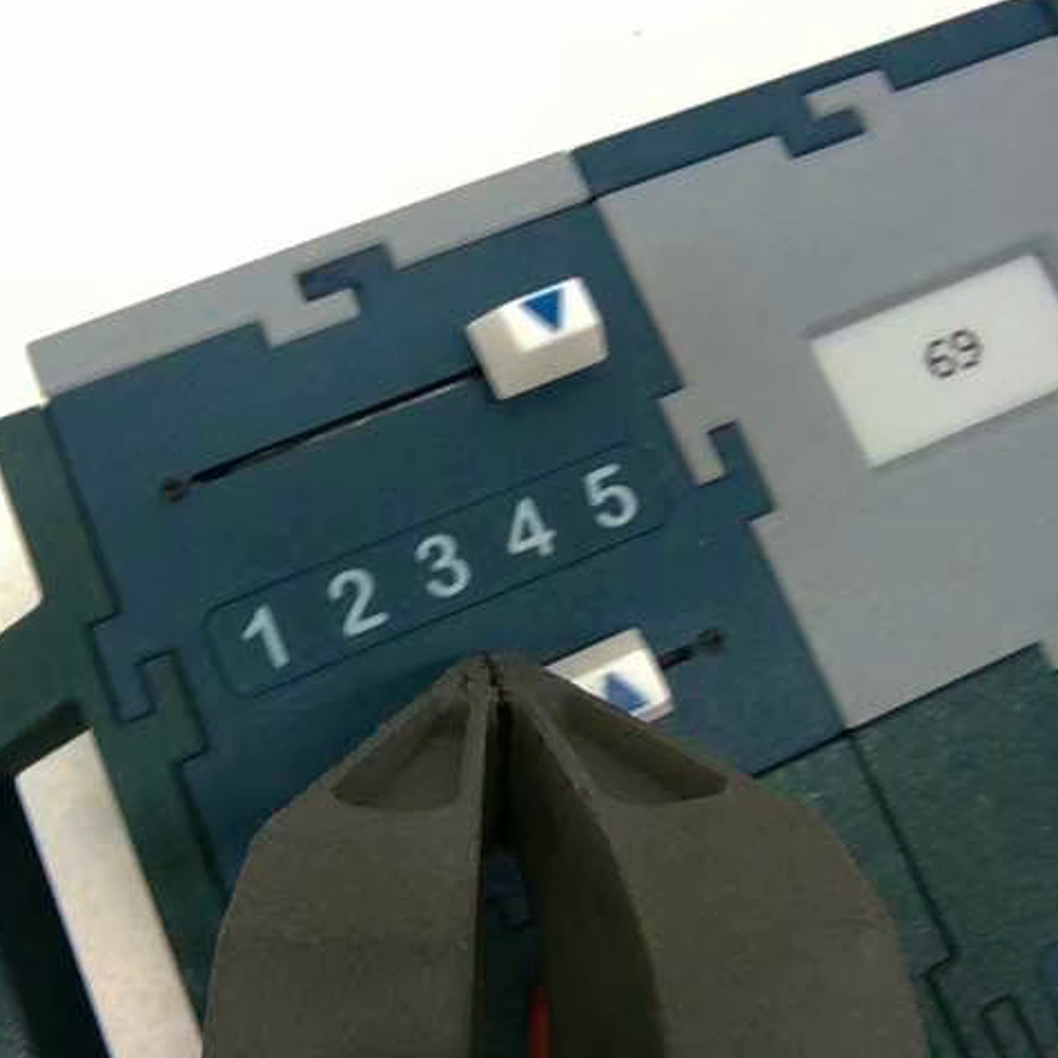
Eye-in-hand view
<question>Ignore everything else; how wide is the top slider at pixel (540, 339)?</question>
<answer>0.020 m</answer>
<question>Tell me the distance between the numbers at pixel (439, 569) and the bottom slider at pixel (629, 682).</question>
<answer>0.034 m</answer>
